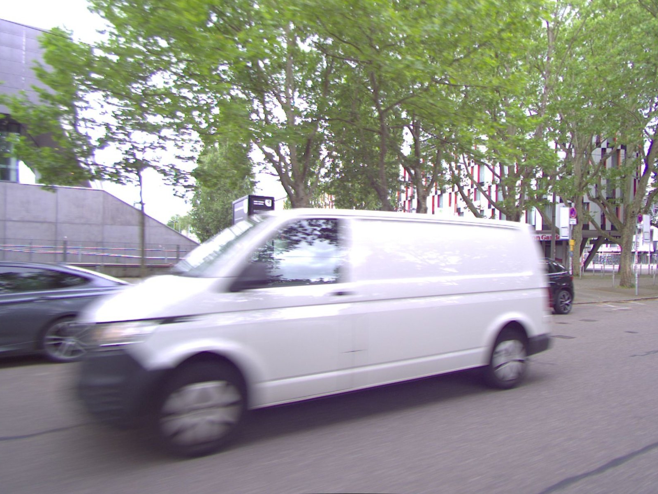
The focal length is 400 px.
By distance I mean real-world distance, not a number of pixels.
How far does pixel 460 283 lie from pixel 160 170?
17.0m

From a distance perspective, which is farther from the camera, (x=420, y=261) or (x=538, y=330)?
(x=538, y=330)

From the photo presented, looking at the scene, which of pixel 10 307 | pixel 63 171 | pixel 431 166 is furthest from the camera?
pixel 431 166

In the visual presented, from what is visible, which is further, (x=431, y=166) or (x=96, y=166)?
(x=431, y=166)

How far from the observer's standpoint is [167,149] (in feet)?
53.7

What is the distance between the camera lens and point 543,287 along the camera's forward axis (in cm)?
492

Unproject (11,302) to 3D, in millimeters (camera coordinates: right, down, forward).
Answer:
(-4457, 759, 6002)

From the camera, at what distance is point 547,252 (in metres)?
5.10

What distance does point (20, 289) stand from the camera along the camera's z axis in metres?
6.07

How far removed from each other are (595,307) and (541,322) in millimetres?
8938

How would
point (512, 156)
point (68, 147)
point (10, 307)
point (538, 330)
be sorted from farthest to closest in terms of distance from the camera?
point (68, 147), point (512, 156), point (10, 307), point (538, 330)

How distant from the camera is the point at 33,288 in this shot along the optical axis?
6.12 meters

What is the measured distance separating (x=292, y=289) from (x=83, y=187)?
3376cm

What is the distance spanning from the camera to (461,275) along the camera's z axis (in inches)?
169

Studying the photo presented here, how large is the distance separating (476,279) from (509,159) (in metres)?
9.59

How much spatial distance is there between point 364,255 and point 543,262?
2.53 metres

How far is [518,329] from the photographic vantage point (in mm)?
4700

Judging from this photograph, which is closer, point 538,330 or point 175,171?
point 538,330

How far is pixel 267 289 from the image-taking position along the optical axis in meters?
3.35

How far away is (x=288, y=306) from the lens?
133 inches

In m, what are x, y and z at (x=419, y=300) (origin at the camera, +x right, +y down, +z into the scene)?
(0.91, 0.51, 3.97)

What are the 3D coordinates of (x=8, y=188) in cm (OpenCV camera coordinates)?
(-2225, -391, 2972)

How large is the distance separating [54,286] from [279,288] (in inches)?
184
